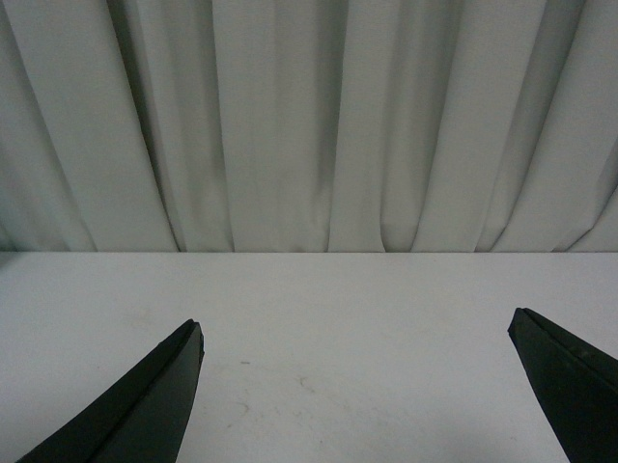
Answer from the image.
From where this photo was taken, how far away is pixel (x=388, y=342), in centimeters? I'd say 44.4 centimeters.
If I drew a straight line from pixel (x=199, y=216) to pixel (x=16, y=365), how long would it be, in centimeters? ~27.6 centimeters
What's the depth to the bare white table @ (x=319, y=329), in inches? 18.3 inches.
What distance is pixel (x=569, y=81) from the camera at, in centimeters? Its depth is about 42.7 centimeters.
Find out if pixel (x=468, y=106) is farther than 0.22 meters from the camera yes
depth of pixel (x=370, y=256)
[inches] Maybe 23.5 inches.
